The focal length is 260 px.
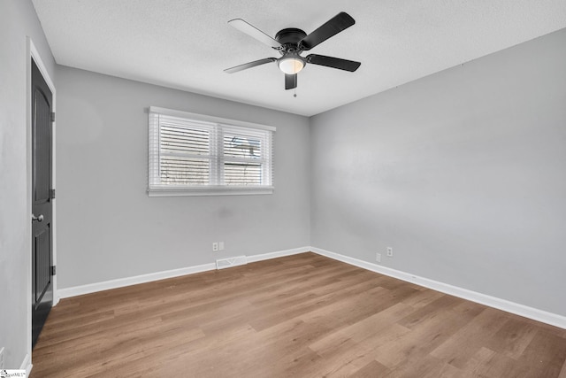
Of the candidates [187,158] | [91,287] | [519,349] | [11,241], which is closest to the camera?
[11,241]

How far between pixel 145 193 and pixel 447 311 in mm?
3713

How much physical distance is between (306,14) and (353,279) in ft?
10.1

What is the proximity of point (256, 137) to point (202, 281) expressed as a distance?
93.3 inches

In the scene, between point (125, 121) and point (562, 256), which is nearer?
point (562, 256)

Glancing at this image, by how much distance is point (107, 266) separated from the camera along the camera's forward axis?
3098 mm

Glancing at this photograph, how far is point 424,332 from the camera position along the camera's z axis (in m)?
2.19

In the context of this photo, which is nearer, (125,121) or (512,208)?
(512,208)

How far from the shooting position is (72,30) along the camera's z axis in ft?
7.46

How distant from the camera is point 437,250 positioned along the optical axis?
3105 mm

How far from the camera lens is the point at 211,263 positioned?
3840mm

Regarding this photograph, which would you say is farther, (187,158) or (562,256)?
(187,158)

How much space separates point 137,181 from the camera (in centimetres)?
331

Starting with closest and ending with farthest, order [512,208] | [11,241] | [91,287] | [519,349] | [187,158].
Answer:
[11,241]
[519,349]
[512,208]
[91,287]
[187,158]

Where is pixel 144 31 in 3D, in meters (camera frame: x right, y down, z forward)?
(-1.23, -1.40, 2.29)

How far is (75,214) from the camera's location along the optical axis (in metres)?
2.93

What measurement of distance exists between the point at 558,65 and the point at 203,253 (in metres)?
4.40

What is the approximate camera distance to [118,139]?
319cm

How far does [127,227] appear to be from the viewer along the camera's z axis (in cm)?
324

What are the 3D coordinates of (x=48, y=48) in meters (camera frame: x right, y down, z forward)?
(-2.26, -1.35, 2.47)

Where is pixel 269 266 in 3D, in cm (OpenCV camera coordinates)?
(-22, 121, 405)

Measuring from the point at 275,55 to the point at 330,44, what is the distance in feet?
1.95

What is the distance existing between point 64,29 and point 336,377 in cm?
351
